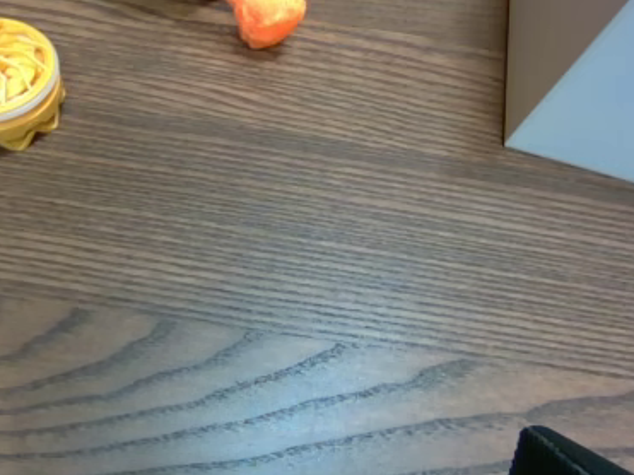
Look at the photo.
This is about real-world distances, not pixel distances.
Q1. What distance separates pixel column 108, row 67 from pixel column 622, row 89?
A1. 20.8 cm

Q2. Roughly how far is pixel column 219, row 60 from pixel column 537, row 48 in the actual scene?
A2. 14.1 cm

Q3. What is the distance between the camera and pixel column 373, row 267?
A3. 22.1 cm

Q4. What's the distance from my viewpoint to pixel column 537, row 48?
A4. 25.9 cm

